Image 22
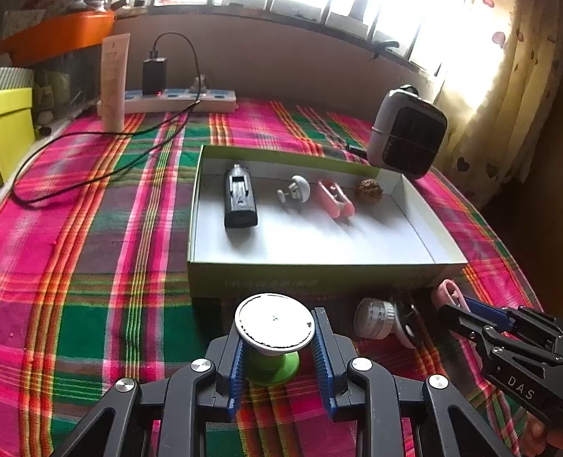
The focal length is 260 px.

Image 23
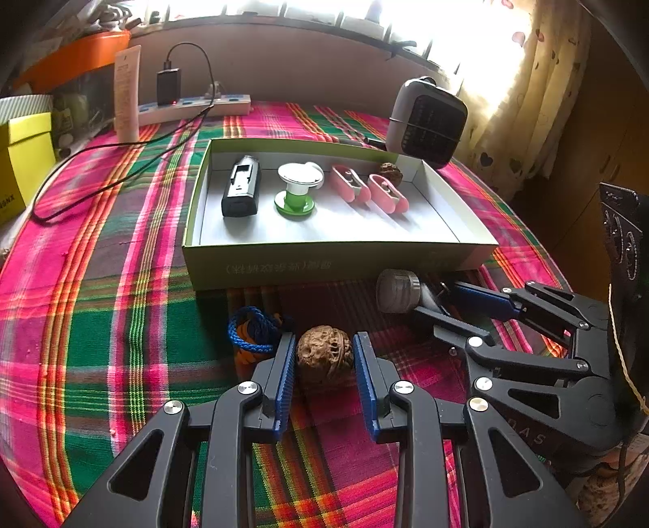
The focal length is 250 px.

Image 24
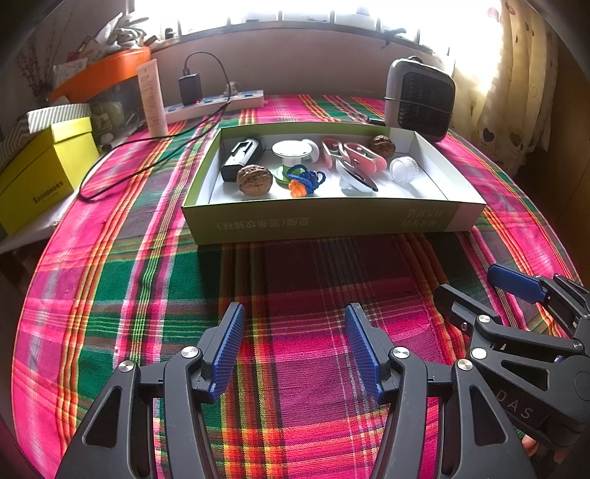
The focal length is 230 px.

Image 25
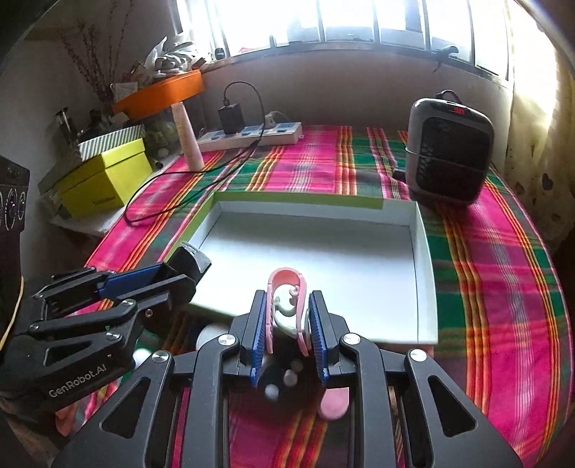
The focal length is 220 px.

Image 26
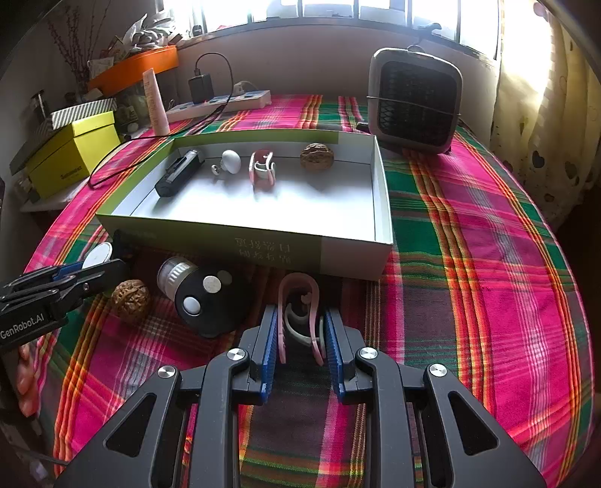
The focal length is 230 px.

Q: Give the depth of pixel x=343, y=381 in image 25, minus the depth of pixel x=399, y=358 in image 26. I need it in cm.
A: -4.3
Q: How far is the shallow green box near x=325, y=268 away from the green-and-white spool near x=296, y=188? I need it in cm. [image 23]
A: 7.3
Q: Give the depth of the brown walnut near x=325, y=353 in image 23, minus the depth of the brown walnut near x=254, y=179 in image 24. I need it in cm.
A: -6.7
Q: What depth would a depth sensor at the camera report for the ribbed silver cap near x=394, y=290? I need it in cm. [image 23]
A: 13.8
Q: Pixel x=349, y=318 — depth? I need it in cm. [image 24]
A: 10.4
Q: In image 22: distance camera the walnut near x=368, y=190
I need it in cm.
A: 26.7
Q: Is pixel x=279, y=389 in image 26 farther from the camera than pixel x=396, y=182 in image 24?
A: No.
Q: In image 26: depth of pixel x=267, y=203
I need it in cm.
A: 19.1
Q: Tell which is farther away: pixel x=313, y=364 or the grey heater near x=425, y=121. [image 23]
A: grey heater near x=425, y=121
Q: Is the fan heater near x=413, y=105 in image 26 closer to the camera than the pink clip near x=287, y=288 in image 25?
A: No.
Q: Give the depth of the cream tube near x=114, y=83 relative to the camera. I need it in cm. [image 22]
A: 24.5
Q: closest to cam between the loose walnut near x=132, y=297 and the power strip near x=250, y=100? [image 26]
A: loose walnut
